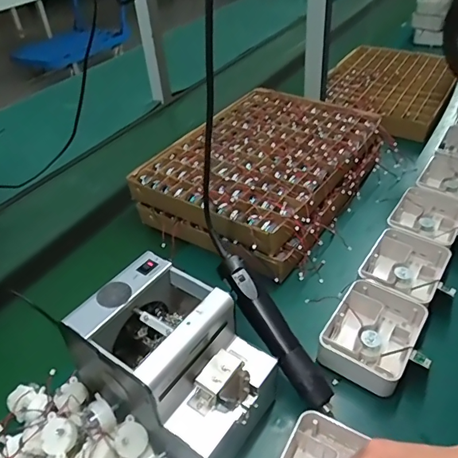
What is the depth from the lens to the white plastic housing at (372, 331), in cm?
54.9
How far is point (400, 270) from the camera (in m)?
0.603
